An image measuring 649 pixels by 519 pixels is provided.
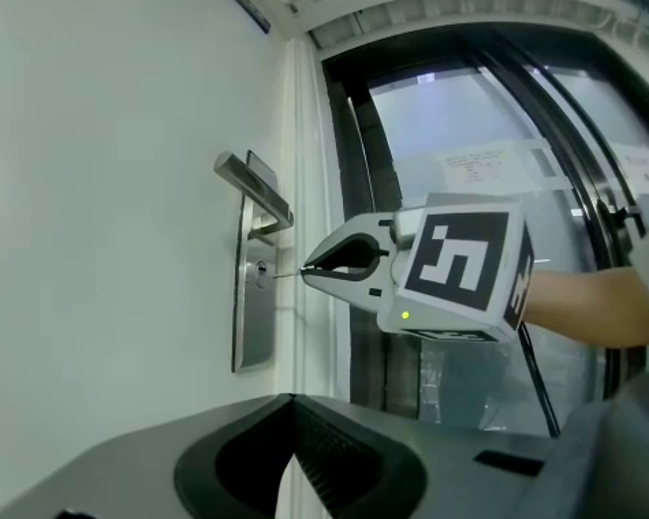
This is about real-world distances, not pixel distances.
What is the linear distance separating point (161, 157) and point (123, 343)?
0.183 meters

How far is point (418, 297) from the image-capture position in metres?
0.121

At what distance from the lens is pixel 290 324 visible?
0.286 metres

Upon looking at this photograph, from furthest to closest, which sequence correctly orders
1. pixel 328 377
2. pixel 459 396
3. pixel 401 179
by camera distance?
pixel 401 179, pixel 459 396, pixel 328 377

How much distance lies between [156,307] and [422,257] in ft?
0.697

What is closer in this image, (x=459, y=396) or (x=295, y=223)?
(x=295, y=223)

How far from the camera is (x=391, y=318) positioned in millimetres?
133

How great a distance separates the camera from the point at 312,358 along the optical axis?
301 millimetres

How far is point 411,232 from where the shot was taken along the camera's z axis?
14.6 cm

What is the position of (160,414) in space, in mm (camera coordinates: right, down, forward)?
(-140, 132, 112)

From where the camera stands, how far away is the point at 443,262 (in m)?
0.115

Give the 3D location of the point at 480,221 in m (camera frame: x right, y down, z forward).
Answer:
(0.087, -0.023, 0.105)

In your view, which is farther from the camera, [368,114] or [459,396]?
[368,114]

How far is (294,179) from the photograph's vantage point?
36.9cm

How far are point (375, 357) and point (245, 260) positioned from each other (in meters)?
0.492

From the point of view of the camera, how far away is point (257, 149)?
32.5 centimetres

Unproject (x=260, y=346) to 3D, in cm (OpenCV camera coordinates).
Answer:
(-8.1, 11.1, 23.9)

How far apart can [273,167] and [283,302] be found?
243 millimetres

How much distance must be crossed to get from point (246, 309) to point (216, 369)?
0.079 metres

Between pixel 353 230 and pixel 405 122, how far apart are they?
89.6cm

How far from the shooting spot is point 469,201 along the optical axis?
11.6cm

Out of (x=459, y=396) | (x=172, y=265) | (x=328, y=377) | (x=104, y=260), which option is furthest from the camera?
(x=459, y=396)
